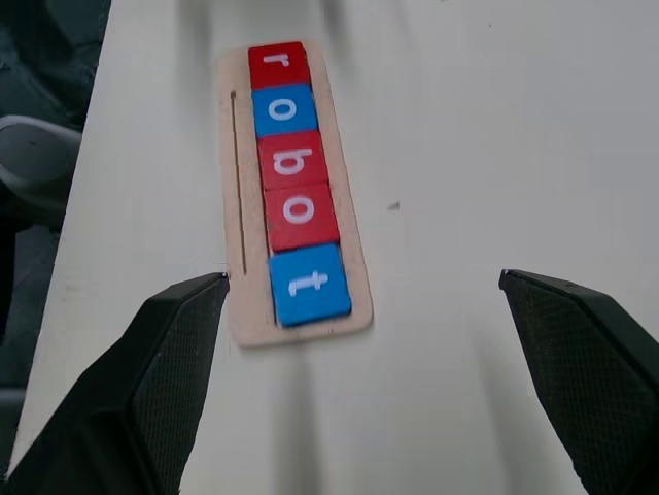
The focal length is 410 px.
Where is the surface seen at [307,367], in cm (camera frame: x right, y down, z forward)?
(-0.7, 5.1, 17.3)

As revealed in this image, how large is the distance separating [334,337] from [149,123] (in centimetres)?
16.0

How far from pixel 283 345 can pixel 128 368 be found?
0.117 m

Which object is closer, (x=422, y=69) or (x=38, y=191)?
(x=422, y=69)

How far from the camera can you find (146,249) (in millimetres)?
199

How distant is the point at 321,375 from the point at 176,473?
0.350 feet

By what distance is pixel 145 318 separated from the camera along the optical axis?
72mm

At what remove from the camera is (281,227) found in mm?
181

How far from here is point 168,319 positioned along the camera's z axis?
7.1cm

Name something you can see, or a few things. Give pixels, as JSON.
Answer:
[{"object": "tray", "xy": [235, 299]}]

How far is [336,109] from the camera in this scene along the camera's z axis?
22.5 centimetres

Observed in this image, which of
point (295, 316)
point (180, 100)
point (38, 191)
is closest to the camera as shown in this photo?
point (295, 316)

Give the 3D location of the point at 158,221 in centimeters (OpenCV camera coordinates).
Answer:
(-8.4, -1.4, 20.5)

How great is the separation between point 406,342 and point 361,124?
0.391ft

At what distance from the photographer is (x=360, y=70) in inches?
9.31

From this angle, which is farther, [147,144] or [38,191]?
[38,191]

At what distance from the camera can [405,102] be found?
8.93 inches

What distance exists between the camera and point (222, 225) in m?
0.201
